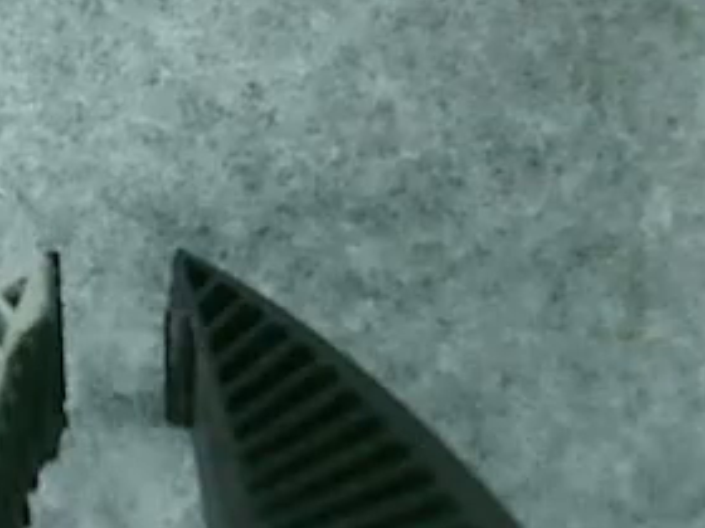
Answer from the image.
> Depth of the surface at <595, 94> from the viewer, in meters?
0.15
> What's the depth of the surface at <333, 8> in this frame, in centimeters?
15
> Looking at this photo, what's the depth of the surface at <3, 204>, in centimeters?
14
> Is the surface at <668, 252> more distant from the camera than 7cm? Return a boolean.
true
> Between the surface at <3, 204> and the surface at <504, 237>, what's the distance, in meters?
0.06
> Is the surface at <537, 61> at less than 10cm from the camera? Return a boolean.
false
